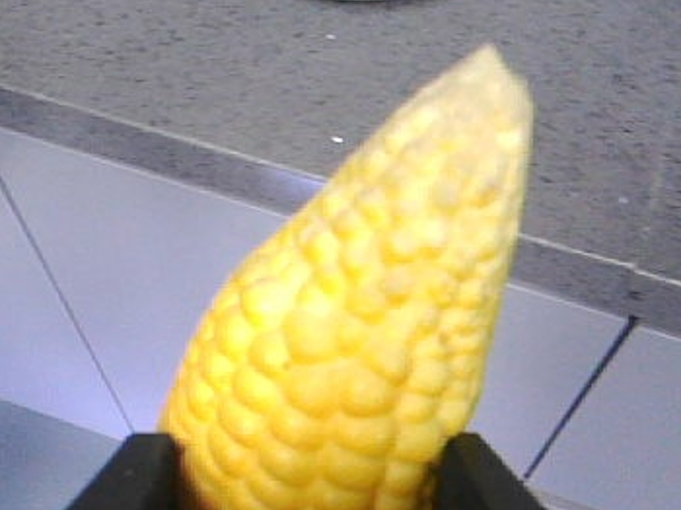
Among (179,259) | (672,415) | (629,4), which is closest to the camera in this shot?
(629,4)

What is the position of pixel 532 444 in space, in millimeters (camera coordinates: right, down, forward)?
(140, 139, 710)

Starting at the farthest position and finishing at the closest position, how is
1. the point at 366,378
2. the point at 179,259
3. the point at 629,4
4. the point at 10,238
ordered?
1. the point at 10,238
2. the point at 179,259
3. the point at 629,4
4. the point at 366,378

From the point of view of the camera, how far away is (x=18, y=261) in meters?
0.761

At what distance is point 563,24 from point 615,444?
0.943 feet

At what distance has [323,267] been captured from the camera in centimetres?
10.5

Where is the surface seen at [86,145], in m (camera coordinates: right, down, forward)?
(-0.143, -0.062, 0.539)

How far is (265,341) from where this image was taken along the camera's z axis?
10.4cm

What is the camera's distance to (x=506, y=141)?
106mm

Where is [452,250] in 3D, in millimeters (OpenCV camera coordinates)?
(12, 0, 104)

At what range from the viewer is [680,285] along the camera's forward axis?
0.464 m

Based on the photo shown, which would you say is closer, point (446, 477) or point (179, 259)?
point (446, 477)

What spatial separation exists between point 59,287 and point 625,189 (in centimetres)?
48.2

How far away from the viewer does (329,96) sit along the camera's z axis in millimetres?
500

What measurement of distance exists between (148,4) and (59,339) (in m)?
0.451

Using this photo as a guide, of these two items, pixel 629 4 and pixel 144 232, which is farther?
pixel 144 232

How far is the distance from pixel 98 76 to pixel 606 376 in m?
0.339

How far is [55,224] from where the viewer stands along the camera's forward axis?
66.9cm

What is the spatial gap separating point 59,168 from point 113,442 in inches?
27.92

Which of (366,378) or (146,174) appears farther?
(146,174)

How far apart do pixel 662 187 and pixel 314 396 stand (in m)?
0.403

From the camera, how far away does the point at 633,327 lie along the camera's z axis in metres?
0.520

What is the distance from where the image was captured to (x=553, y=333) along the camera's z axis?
1.833 feet
